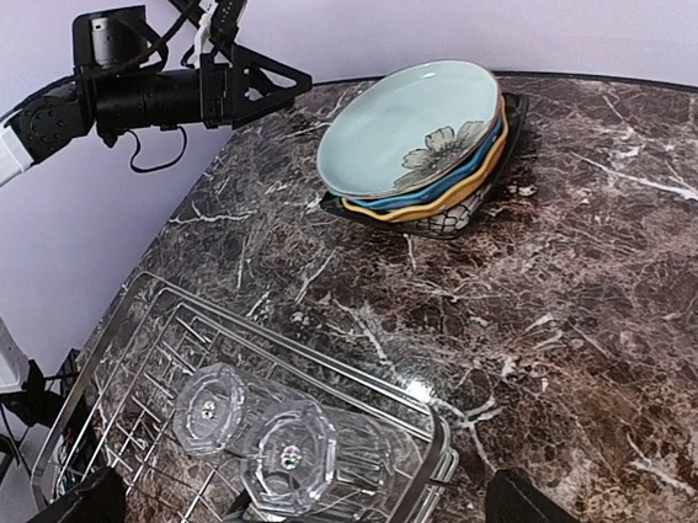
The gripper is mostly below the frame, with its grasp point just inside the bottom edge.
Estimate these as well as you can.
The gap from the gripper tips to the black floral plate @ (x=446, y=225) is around 29.9 centimetres.
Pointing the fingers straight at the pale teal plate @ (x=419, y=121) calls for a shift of 11.2 centimetres right and 6.7 centimetres up.
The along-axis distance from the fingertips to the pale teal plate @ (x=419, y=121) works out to 36.0 centimetres.
